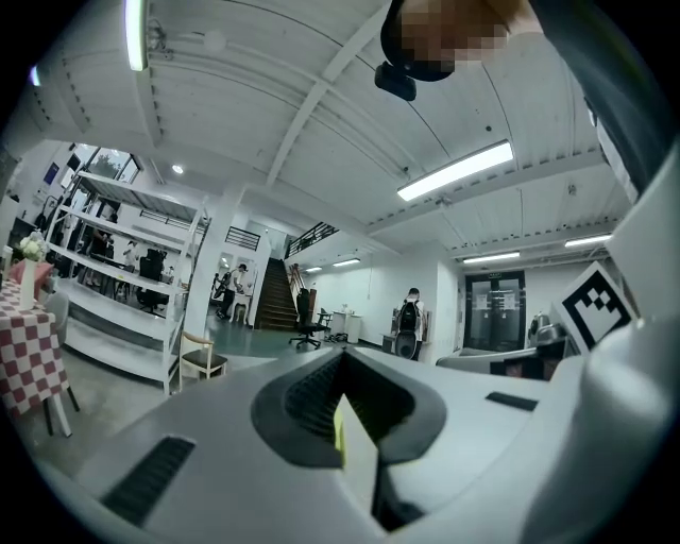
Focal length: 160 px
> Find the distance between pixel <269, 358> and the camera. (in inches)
73.9
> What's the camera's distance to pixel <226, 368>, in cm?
150.2
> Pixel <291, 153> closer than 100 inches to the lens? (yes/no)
Yes
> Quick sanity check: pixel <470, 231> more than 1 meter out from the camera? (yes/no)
Yes
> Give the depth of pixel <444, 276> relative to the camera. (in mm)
3082
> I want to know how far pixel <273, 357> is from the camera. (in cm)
195.0
